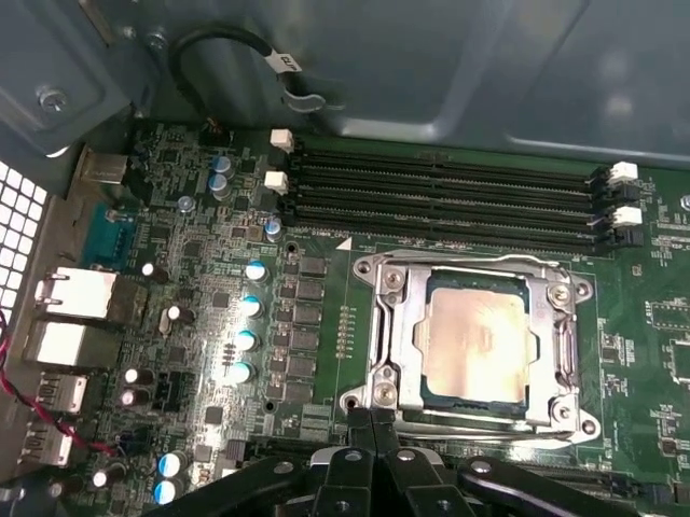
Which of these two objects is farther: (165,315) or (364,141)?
(364,141)

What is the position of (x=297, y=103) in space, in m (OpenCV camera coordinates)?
(-0.019, -0.068, 0.182)

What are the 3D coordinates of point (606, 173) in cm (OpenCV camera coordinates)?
(11.3, -3.8, 18.2)

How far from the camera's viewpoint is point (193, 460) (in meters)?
0.16

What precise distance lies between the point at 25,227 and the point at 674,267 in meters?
0.26

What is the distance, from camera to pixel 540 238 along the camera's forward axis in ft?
0.61

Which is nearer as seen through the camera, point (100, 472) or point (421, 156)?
point (100, 472)

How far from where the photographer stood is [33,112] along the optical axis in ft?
0.42

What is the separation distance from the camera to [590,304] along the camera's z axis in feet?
0.59

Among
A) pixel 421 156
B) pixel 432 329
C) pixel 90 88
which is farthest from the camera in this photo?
pixel 421 156

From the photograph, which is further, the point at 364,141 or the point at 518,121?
the point at 364,141

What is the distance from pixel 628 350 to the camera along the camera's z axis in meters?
0.18

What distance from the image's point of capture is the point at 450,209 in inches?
7.43

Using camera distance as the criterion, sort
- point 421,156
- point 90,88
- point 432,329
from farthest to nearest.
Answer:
point 421,156
point 432,329
point 90,88

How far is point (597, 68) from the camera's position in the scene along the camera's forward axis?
0.15 m

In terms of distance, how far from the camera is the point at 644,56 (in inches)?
5.55

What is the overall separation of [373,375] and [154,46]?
147 mm

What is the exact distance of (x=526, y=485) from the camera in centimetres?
9.7

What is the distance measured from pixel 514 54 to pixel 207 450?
0.18 metres

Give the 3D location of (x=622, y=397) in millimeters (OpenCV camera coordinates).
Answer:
(113, 55, 171)

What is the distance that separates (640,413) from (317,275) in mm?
142

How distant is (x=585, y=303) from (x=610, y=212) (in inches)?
1.55

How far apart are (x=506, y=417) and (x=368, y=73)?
14.4cm
